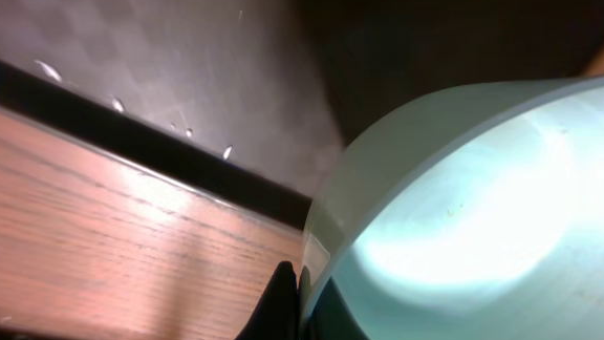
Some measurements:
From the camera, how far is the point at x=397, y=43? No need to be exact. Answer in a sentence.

The picture puts the point at x=397, y=43 at a depth of 140 mm.

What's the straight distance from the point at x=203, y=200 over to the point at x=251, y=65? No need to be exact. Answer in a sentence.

Between the point at x=203, y=200 and the point at x=251, y=65, the distance is 68 mm.

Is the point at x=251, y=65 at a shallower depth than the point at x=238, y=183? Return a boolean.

True

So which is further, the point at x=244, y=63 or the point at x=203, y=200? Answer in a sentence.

Between the point at x=244, y=63 and the point at x=203, y=200, the more distant from the lens is the point at x=203, y=200.

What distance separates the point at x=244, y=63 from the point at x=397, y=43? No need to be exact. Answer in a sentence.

Going straight from the point at x=244, y=63 to the point at x=397, y=43 covers 63 mm.

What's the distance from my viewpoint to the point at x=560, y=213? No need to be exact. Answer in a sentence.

Relative to the camera, the point at x=560, y=213 sits at a depth of 124 mm.

